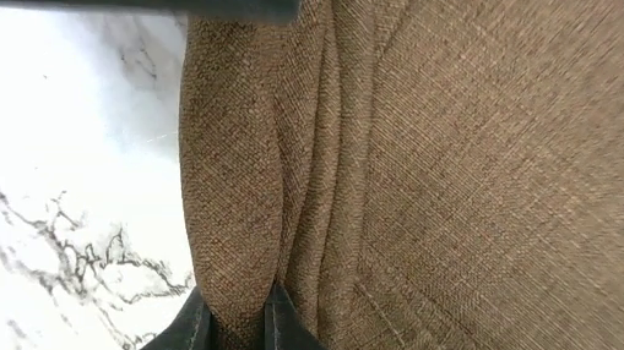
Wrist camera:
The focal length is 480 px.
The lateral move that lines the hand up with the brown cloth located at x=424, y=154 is 2.1 in to the right.
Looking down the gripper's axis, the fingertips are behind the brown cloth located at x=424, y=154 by 1.1 in.
